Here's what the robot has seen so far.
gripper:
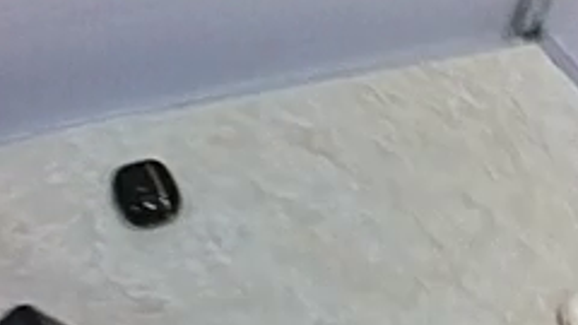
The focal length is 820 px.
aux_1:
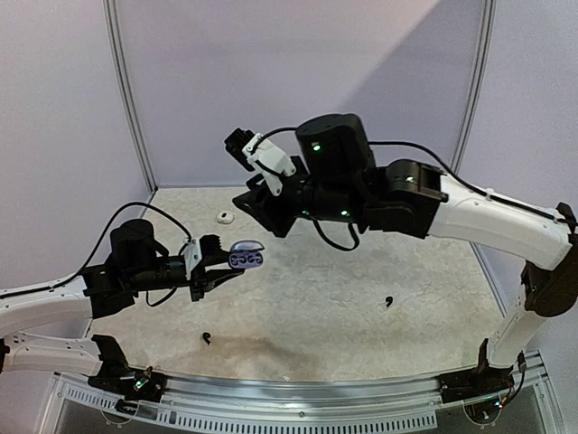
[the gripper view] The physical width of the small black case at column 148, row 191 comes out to 5cm.
